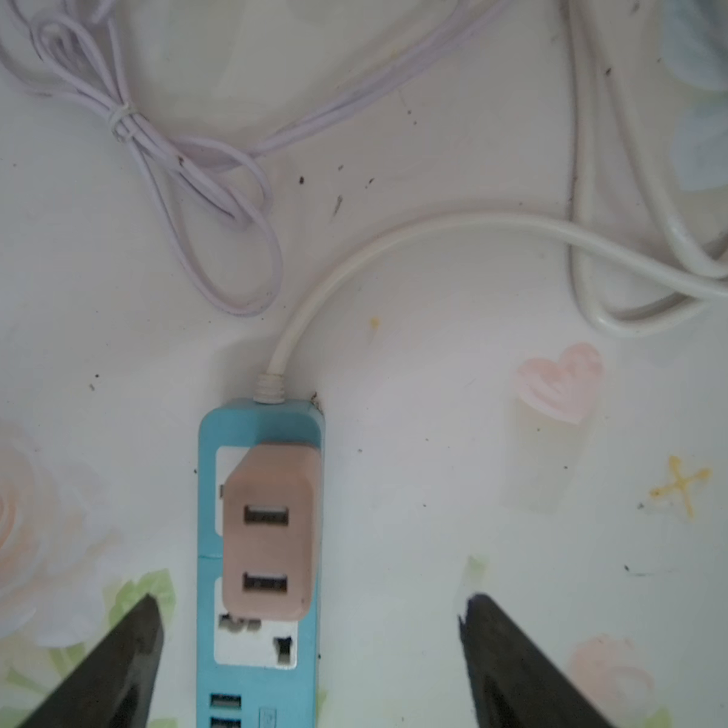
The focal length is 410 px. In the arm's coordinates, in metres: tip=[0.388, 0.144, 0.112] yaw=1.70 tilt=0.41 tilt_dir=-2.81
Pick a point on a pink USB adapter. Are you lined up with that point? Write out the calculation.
Pink USB adapter: at (270, 534)
Where the gripper would land: (323, 563)
Offset right in the image ≈ -0.015 m
Offset up in the image ≈ 0.008 m
Image right, in the arm's axes = (cos(yaw), sin(yaw)) = (cos(1.70), sin(1.70)) = (-0.129, 0.992)
Image up, in the arm's axes = (-sin(yaw), cos(yaw)) = (-0.992, -0.129)
Move = offset right × image right + offset up × image up = -0.015 × (-0.129, 0.992) + 0.008 × (-0.992, -0.129) = (-0.006, -0.016) m
Goal = tip + move = (0.388, 0.144) + (-0.006, -0.016) = (0.382, 0.128) m
Distance to move = √((-0.006)² + (-0.016)²) = 0.017 m
Lined up (within 0.02 m)? 0.017 < 0.02, so yes
